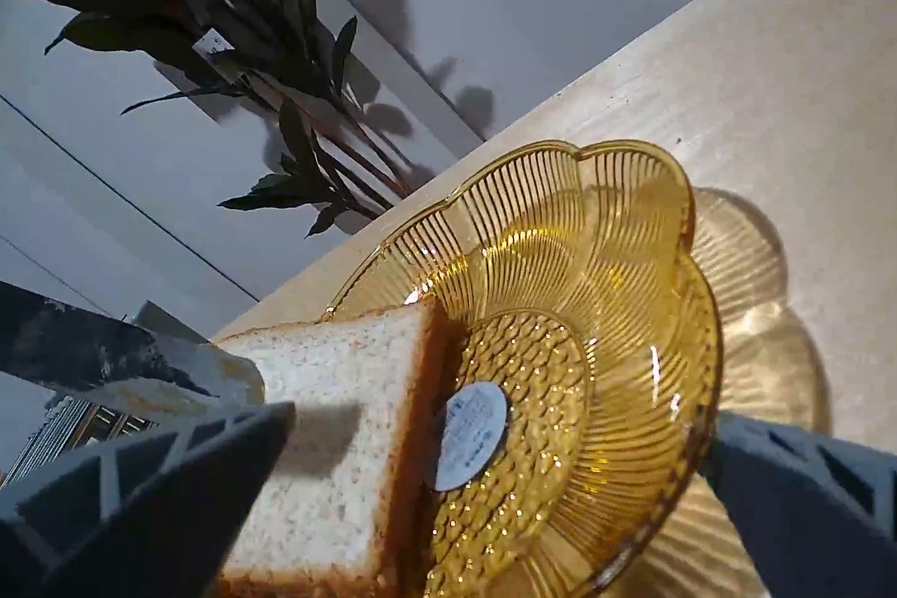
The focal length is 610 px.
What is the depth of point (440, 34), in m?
1.689
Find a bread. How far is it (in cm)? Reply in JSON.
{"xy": [326, 532], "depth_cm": 17.0}
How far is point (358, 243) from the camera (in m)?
0.428
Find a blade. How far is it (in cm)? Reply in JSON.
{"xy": [96, 358], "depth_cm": 18.8}
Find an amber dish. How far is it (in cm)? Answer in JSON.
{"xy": [572, 284], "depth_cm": 19.5}
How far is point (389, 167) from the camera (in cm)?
167.1
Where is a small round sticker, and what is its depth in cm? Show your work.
Location: (477, 415)
Edge pixels: (464, 483), (481, 381)
Span in pixels = √((481 − 464)² + (483 − 381)²) = 103 px
True span ≈ 3.2 cm
Distance from the camera = focal length × true span / span in pixels = 610 × 3.2 / 103 = 19.0 cm
